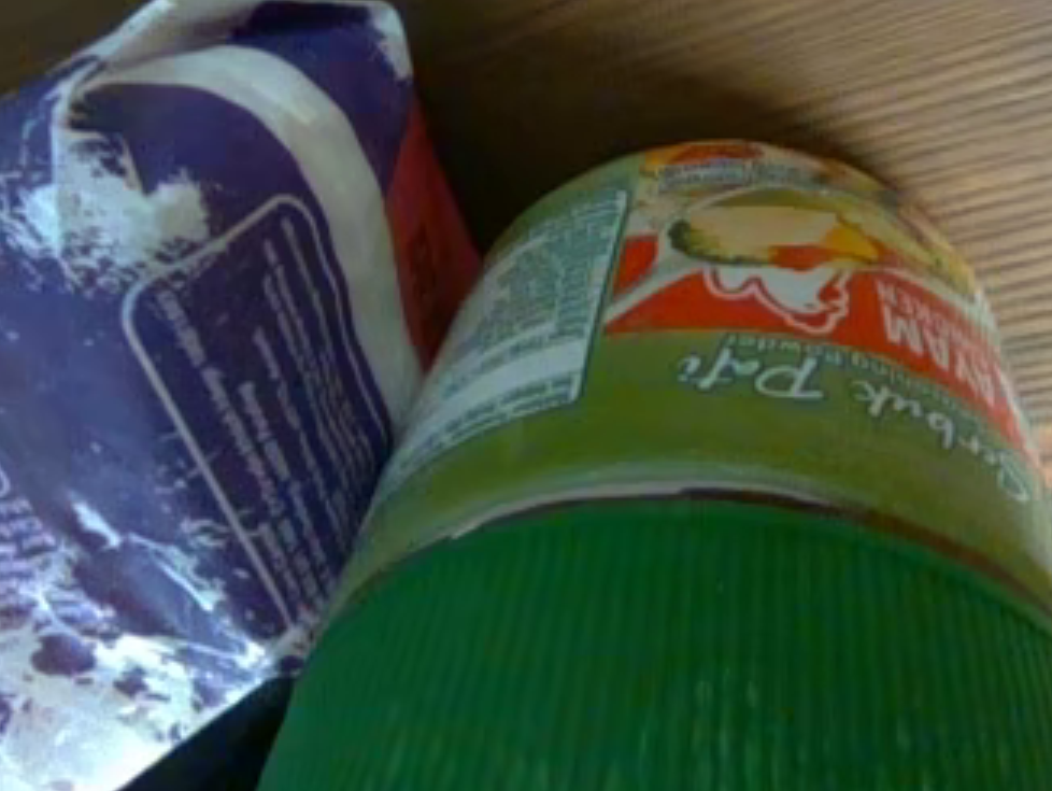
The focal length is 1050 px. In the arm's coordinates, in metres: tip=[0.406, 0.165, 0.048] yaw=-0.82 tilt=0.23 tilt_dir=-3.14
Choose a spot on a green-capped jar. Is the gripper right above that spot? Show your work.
Green-capped jar: pixel (701, 702)
Going straight down, the gripper lands at: (750, 379)
Offset right in the image ≈ 0.005 m (as if seen from straight overhead; perspective puts the point's pixel left of the landing spot)
Offset up in the image ≈ 0.033 m (as if seen from straight overhead; perspective puts the point's pixel below the landing spot)
Image right, in the arm's axes = (cos(yaw), sin(yaw)) = (cos(-0.82), sin(-0.82)) = (0.682, -0.731)
Image up, in the arm's axes = (-sin(yaw), cos(yaw)) = (0.731, 0.682)
Move = offset right × image right + offset up × image up = 0.005 × (0.682, -0.731) + 0.033 × (0.731, 0.682) = (0.028, 0.019) m
Target = tip + move = (0.406, 0.165) + (0.028, 0.019) = (0.434, 0.184) m
Distance to move = √(0.028² + 0.019²) = 0.034 m
Lined up (within 0.02 m)? 0.034 ≥ 0.02, so no
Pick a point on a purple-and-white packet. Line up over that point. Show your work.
Purple-and-white packet: pixel (50, 340)
Going straight down, the gripper lands at: (750, 379)
Offset right in the image ≈ -0.047 m
Offset up in the image ≈ 0.039 m
Image right, in the arm's axes = (cos(yaw), sin(yaw)) = (cos(-0.82), sin(-0.82)) = (0.682, -0.731)
Image up, in the arm's axes = (-sin(yaw), cos(yaw)) = (0.731, 0.682)
Move = offset right × image right + offset up × image up = -0.047 × (0.682, -0.731) + 0.039 × (0.731, 0.682) = (-0.004, 0.061) m
Target = tip + move = (0.406, 0.165) + (-0.004, 0.061) = (0.402, 0.226) m
Distance to move = √((-0.004)² + 0.061²) = 0.061 m
Lined up to begin with (within 0.02 m)? 0.061 ≥ 0.02, so no
